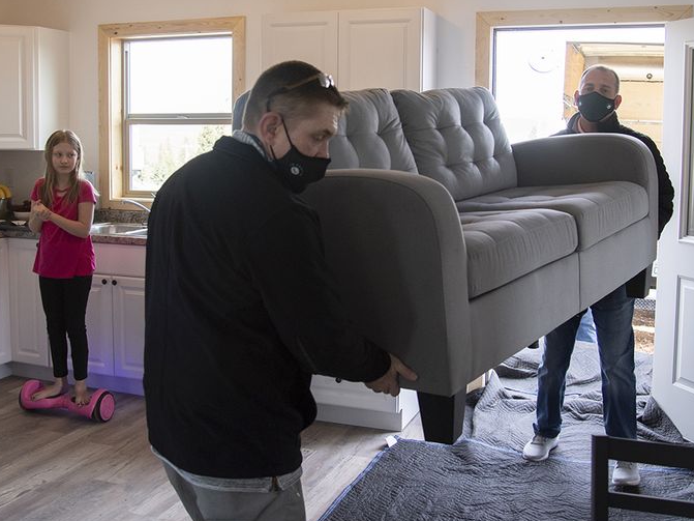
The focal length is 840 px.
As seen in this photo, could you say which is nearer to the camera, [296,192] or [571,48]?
[296,192]

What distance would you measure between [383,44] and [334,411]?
1.98 m

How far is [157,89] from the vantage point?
5470 mm

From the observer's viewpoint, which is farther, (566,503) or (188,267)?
(566,503)

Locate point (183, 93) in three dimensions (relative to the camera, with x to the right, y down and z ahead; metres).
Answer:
(-1.06, -1.08, 5.38)

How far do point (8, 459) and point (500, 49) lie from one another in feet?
10.8

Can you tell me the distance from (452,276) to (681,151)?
116 inches

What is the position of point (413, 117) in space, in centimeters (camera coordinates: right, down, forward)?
(20, -43, 248)

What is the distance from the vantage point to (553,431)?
3.94m

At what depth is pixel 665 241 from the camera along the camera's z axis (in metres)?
4.27

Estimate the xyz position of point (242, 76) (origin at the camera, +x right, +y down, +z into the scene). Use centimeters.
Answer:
(-64, -113, 509)

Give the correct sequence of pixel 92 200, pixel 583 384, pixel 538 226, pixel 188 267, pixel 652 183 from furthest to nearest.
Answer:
pixel 583 384 → pixel 92 200 → pixel 652 183 → pixel 538 226 → pixel 188 267

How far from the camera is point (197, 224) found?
157cm

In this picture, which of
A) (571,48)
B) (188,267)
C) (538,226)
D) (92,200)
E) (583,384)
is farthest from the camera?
(571,48)

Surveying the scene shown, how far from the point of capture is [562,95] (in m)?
5.68

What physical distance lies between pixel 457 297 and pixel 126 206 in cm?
415

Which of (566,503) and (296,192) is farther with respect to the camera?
(566,503)

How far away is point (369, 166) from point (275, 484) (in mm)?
836

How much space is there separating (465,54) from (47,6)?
2915 mm

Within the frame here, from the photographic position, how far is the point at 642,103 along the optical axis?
269 inches

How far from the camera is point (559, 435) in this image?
4.15 meters

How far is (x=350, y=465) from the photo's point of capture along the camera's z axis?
3.84 meters

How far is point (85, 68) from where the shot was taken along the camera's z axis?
5.51 m
